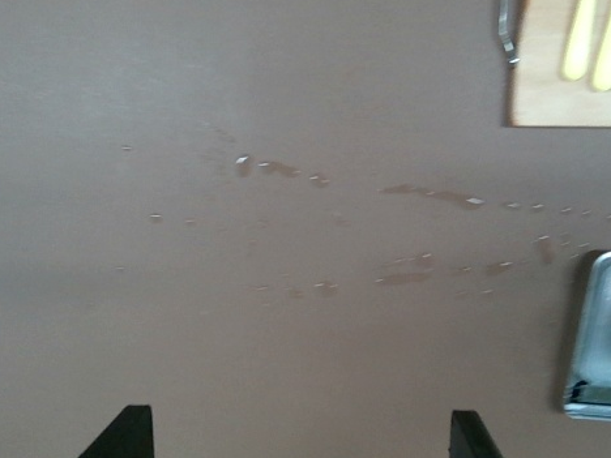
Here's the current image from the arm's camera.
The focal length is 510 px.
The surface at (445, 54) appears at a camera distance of five hundred eighteen millimetres.
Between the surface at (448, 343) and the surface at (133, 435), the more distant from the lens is the surface at (448, 343).
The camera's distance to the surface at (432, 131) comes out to five hundred thirty-four millimetres.
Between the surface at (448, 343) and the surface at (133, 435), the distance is four hundred ninety-eight millimetres.
